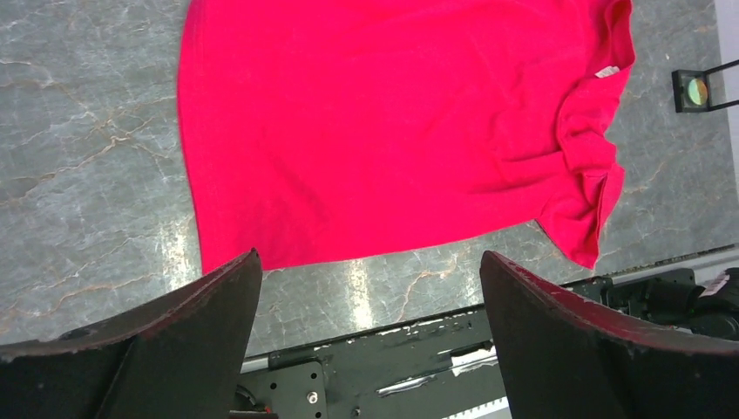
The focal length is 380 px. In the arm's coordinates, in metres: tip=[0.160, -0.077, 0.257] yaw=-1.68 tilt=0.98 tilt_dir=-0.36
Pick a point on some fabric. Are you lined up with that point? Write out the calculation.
Fabric: at (393, 121)
Going straight down, the gripper lands at: (288, 242)
Gap right in the picture: about 0.117 m
Gap up in the picture: about 0.135 m
Picture right, in the arm's axes = (cos(yaw), sin(yaw)) = (cos(-1.68), sin(-1.68)) = (-0.109, -0.994)
Picture up, in the arm's axes = (-sin(yaw), cos(yaw)) = (0.994, -0.109)
Move = gap right * picture right + gap up * picture up = 0.117 * (-0.109, -0.994) + 0.135 * (0.994, -0.109) = (0.121, -0.131) m
Target = tip + move = (0.160, -0.077) + (0.121, -0.131) = (0.281, -0.208) m
Distance to move = sqrt(0.121^2 + (-0.131)^2) = 0.178 m
Lined up (within 0.02 m)? 0.178 >= 0.02, so no
